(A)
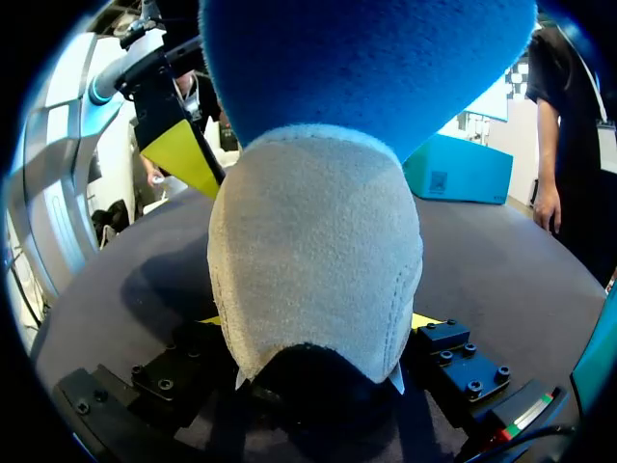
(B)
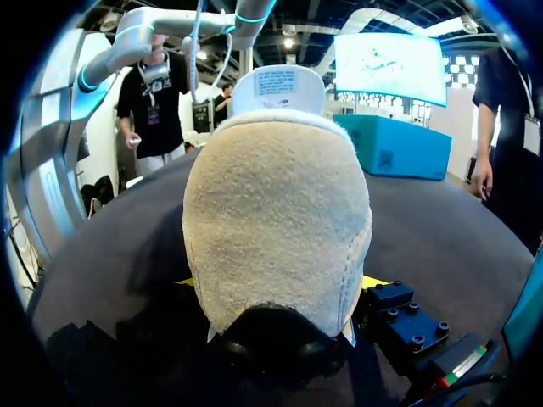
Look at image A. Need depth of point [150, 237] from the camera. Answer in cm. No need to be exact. Depth: 25 cm.
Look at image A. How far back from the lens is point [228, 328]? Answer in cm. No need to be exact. Somewhere near 6 cm.
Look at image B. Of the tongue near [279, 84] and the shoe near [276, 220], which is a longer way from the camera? That would be the tongue.
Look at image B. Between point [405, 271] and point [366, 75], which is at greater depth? Point [366, 75], by depth.
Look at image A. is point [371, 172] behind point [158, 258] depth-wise No.
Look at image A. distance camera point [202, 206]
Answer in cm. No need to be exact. Depth: 36 cm.
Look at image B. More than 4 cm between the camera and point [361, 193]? Yes.
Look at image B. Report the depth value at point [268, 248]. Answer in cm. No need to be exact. Depth: 5 cm.
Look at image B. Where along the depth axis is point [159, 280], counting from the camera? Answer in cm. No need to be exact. Maybe 13 cm.
